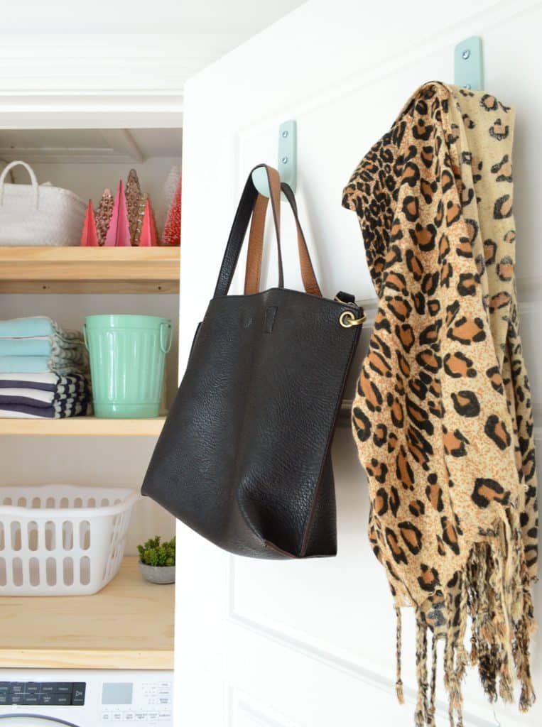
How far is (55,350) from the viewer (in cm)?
157

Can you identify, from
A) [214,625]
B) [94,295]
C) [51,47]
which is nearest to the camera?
[214,625]

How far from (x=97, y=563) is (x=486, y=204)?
4.55ft

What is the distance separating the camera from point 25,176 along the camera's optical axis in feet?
6.46

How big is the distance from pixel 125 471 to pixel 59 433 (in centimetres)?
51

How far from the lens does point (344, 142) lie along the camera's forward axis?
2.77 feet

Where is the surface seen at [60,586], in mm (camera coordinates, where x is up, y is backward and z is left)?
(-587, -1639, 554)

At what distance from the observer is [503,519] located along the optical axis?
52 centimetres

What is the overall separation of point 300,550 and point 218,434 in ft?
0.61

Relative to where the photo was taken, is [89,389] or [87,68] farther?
[89,389]

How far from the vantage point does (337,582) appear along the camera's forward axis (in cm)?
81

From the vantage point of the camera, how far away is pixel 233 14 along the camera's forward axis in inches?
46.8

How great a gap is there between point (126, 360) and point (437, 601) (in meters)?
1.06

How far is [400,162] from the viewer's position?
651 mm

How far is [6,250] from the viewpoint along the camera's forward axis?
1.51 metres

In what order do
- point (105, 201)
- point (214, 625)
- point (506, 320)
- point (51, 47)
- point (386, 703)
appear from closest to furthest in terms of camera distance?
point (506, 320)
point (386, 703)
point (214, 625)
point (51, 47)
point (105, 201)

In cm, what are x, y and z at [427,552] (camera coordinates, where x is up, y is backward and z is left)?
(-17, -57, -14)

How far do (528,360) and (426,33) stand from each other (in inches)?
16.1

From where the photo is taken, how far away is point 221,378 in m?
0.80

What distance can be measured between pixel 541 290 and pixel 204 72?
28.5 inches

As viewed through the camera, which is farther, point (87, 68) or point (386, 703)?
point (87, 68)

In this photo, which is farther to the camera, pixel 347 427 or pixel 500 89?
pixel 347 427

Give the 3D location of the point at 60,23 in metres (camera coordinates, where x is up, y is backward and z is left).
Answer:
(0.67, -1.22, 0.41)
